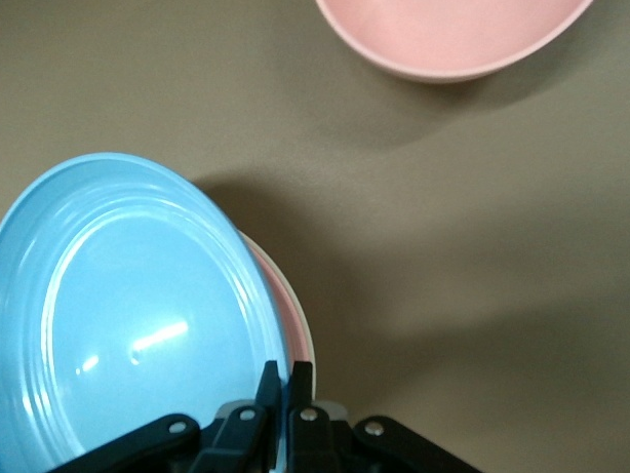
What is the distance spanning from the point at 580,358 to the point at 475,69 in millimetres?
166

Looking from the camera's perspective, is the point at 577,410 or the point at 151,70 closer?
the point at 577,410

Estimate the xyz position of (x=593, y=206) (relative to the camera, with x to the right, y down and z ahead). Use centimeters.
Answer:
(15.1, -1.6, 21.3)

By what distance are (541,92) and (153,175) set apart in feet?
0.670

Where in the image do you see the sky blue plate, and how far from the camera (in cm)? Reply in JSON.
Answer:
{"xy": [129, 312], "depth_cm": 17.6}

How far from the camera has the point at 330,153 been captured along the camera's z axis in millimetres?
240

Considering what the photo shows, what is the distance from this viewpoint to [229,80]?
0.825ft

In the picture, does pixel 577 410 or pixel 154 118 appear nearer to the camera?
pixel 577 410

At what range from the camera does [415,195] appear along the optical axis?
0.231m

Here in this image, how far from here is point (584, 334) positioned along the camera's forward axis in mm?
216

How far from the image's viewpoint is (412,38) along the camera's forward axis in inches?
8.33

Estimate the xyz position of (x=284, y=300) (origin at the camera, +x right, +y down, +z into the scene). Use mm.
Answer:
(-13, 28, 176)

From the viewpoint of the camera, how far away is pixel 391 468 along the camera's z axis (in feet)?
0.322

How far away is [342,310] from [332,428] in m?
0.129

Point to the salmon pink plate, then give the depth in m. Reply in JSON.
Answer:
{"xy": [296, 336], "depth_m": 0.170}

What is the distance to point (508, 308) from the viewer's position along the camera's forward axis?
0.733 feet

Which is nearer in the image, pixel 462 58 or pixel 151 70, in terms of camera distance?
pixel 462 58

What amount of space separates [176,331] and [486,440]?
0.187 meters

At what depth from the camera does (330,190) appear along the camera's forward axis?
241 millimetres
